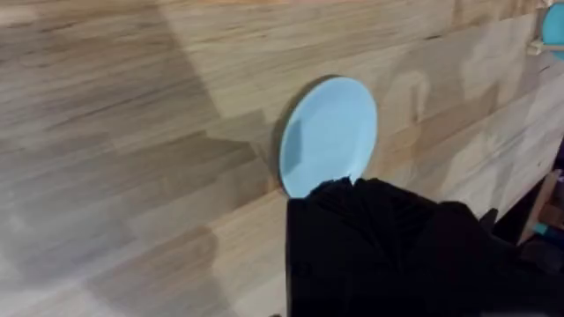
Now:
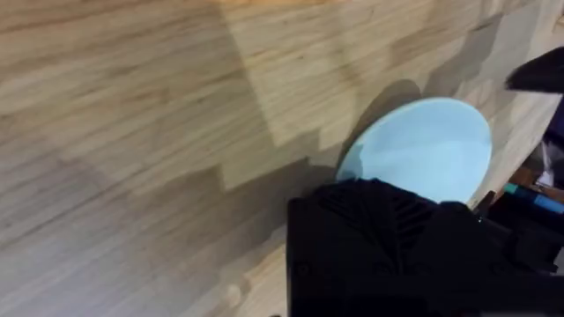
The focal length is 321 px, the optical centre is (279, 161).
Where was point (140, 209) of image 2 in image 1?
[152, 119]
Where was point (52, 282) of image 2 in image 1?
[96, 154]
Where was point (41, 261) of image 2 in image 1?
[91, 137]
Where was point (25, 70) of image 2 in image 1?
[97, 17]
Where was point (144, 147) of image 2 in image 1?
[157, 76]
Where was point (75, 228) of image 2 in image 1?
[112, 120]
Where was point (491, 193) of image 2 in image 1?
[494, 210]
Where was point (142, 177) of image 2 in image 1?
[154, 96]
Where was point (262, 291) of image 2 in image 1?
[243, 226]
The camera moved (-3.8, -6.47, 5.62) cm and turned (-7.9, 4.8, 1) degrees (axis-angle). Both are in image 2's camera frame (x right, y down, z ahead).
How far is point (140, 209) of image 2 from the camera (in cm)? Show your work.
Match in image 1: (152, 119)
Lens distortion: small
Corrected for the turn = (152, 119) rotated by (7.9, -4.8, -1) degrees = (114, 73)
Disparity in y = 73 - 209 = -136 px
Pixels from centre = 73 - 161 = -88 px
Depth = (focal length × move down - pixels from centre × move ahead) / disparity = (321 × (-6.47) - (-88) × 5.62) / (-136) = (-2076.87 - (-494.56)) / (-136) = -1582.31 / (-136) = 11.6 cm
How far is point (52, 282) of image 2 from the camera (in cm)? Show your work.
Match in image 1: (96, 154)
Lens distortion: small
Corrected for the turn = (96, 154) rotated by (7.9, -4.8, -1) degrees = (55, 111)
Disparity in y = 111 - 282 = -171 px
Pixels from centre = 111 - 161 = -50 px
Depth = (focal length × move down - pixels from centre × move ahead) / disparity = (321 × (-6.47) - (-50) × 5.62) / (-171) = (-2076.87 - (-281)) / (-171) = -1795.87 / (-171) = 10.5 cm
